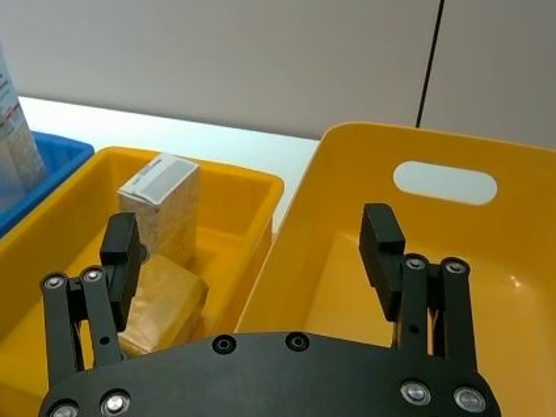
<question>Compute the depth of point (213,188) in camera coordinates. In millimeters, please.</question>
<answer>450 millimeters</answer>
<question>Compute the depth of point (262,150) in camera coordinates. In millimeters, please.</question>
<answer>614 millimeters</answer>
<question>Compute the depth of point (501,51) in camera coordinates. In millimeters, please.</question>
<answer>514 millimeters</answer>
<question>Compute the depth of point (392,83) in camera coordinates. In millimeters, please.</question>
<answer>566 millimeters</answer>
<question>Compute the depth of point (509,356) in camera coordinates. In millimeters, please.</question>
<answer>390 millimeters</answer>
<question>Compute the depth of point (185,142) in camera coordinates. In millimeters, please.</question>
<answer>622 millimeters</answer>
